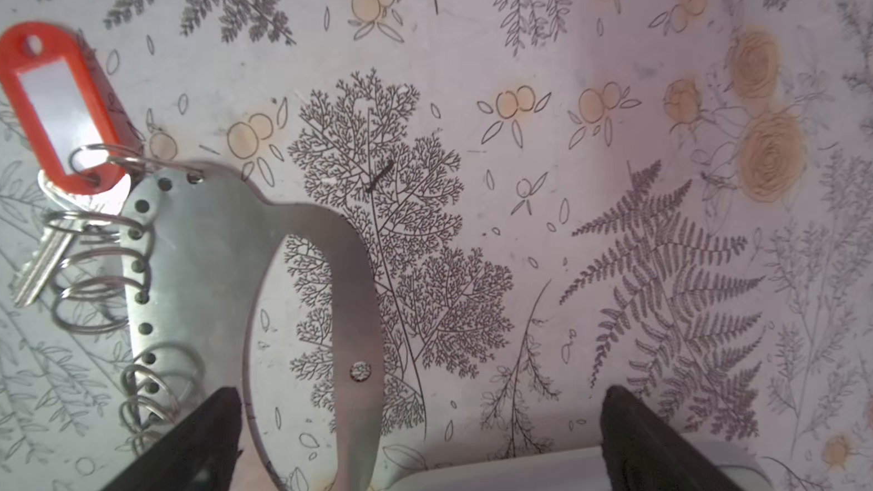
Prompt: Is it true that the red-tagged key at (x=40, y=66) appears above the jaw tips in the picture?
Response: Yes.

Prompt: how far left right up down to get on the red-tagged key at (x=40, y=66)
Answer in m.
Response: 0.111 m to the left and 0.071 m up.

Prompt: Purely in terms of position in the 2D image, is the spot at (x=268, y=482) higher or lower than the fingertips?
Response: Lower.

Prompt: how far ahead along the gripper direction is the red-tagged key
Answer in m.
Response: 0.054 m.

